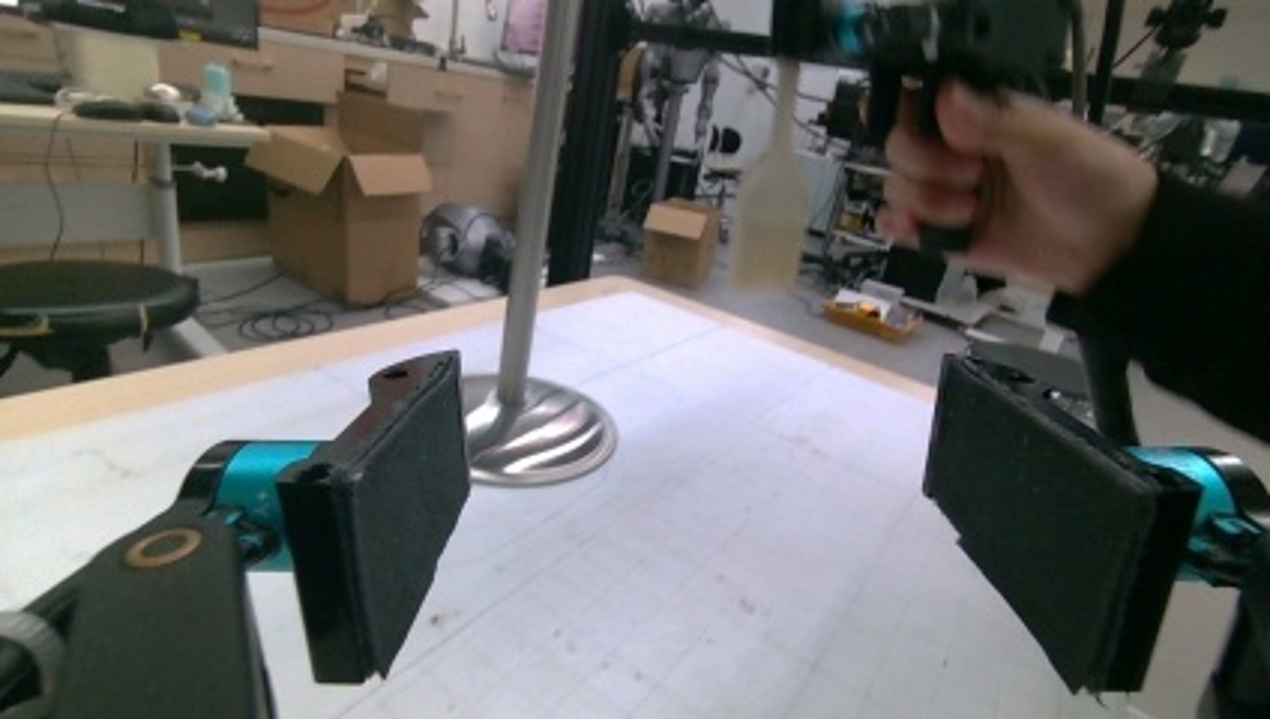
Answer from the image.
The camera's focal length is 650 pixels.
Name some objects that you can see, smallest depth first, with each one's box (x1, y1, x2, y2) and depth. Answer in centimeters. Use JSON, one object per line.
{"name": "white desk", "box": [0, 279, 1108, 719], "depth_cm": 37.2}
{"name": "silver metal stand", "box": [464, 0, 617, 485], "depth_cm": 42.1}
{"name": "black round stool", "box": [0, 261, 198, 380], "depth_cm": 92.2}
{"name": "computer mouse", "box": [72, 99, 144, 123], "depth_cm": 125.5}
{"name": "computer mouse", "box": [138, 99, 183, 123], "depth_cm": 133.1}
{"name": "white desk", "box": [0, 105, 270, 357], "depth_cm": 165.1}
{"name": "cardboard box", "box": [246, 93, 431, 306], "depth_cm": 210.5}
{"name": "orange tray", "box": [824, 300, 923, 342], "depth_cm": 293.1}
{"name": "cardboard box", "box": [641, 198, 722, 288], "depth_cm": 307.9}
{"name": "silver metal stand", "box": [650, 84, 689, 204], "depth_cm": 355.8}

